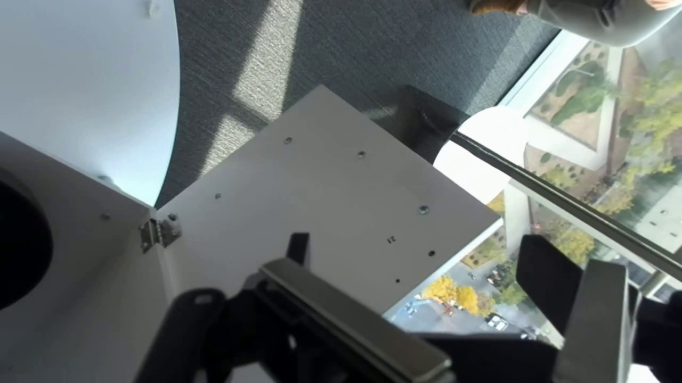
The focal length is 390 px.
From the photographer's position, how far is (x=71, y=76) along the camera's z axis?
1.311 ft

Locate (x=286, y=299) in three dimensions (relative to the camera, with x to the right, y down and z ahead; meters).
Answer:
(-0.015, 0.028, 0.103)

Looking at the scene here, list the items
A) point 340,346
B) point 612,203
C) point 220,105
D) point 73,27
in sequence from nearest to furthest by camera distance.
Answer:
point 340,346
point 73,27
point 220,105
point 612,203

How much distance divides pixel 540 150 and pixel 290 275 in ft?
8.010

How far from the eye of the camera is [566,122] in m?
2.122

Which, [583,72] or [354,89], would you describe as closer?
[354,89]

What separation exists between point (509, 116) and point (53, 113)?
146.7 centimetres

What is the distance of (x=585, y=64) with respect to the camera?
79.88 inches

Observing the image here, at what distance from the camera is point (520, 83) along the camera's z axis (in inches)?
73.28

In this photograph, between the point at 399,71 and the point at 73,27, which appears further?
the point at 399,71

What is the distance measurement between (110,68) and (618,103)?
2209 mm

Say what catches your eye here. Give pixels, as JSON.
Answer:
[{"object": "cabinet", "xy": [118, 298]}]

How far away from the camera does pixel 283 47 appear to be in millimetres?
1234

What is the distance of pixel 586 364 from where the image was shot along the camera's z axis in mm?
76

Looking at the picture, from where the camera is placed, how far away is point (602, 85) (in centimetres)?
196.5

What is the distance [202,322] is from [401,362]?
0.154 feet

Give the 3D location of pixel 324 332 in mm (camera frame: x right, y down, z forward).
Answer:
(-4, 31, 86)

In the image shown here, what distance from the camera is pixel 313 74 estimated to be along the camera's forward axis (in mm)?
1324
